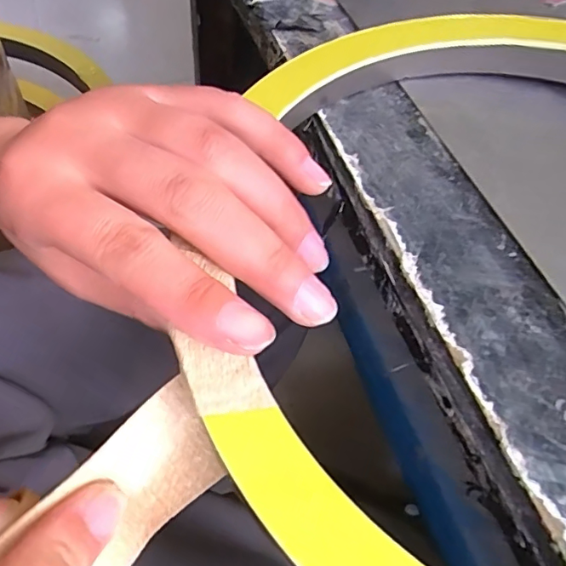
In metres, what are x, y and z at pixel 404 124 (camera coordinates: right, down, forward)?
(0.046, -0.063, 0.206)

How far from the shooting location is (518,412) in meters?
0.15

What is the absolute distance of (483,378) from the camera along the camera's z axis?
15.5 centimetres

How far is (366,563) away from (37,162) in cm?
13.1

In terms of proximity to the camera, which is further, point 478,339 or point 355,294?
point 355,294

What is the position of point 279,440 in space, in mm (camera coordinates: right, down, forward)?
(-2, 37, 124)

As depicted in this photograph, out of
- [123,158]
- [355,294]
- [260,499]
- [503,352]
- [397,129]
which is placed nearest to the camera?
[260,499]

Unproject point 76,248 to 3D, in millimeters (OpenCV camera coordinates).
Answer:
(-57, -10, 132)

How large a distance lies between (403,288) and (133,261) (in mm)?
88

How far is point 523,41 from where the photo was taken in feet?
0.69

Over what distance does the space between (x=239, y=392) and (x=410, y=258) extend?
0.253ft

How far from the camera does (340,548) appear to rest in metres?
0.12

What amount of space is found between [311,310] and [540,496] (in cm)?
7.1

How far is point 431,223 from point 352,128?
0.166ft

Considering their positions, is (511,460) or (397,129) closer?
(511,460)

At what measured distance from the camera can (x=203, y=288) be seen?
0.422 ft

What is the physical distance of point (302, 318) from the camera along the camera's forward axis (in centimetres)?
14.9

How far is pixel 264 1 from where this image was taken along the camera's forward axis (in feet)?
0.78

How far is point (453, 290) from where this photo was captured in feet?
0.55

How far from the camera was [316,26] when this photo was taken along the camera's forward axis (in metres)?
0.23

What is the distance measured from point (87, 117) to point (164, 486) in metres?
0.11

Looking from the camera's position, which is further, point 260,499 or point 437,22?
point 437,22

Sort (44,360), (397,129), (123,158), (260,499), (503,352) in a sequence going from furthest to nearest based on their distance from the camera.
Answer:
1. (44,360)
2. (397,129)
3. (503,352)
4. (123,158)
5. (260,499)
